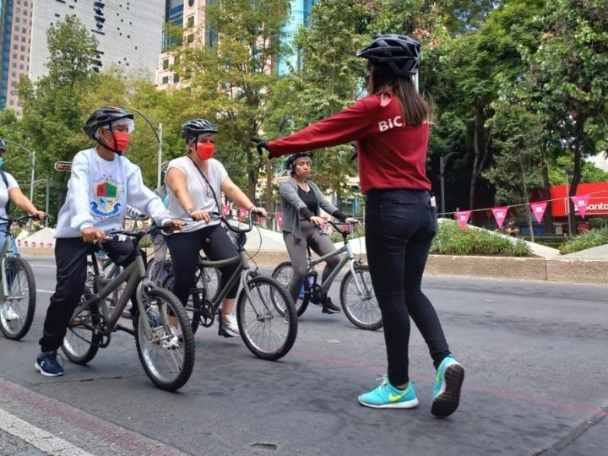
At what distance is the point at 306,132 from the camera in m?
2.96

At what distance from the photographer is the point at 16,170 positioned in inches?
1850

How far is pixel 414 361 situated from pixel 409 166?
1896 mm

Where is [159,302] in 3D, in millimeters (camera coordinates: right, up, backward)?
(-918, -474, -3552)

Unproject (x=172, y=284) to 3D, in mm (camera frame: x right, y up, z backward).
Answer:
(-1086, -464, -4644)

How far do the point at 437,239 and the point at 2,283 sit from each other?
11.1 m

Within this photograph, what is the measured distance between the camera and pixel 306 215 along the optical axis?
5.69 meters

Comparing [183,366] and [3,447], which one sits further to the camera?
[183,366]

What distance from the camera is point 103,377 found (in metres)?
3.81

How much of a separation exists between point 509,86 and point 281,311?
1814 centimetres

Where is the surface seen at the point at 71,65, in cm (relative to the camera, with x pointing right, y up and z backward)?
(-1588, 1111, -3795)

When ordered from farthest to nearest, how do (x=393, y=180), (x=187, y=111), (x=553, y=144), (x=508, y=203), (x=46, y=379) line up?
(x=508, y=203) → (x=187, y=111) → (x=553, y=144) → (x=46, y=379) → (x=393, y=180)

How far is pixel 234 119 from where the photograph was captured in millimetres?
28686

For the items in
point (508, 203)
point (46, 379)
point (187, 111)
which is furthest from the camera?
point (508, 203)

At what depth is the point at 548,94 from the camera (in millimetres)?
18642

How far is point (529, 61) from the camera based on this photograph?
19102mm

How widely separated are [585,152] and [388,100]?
24.1m

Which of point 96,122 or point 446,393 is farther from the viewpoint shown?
point 96,122

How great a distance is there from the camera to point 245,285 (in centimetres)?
452

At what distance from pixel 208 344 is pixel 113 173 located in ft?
5.96

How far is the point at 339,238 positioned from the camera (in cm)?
1805

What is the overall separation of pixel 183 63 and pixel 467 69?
46.9 ft
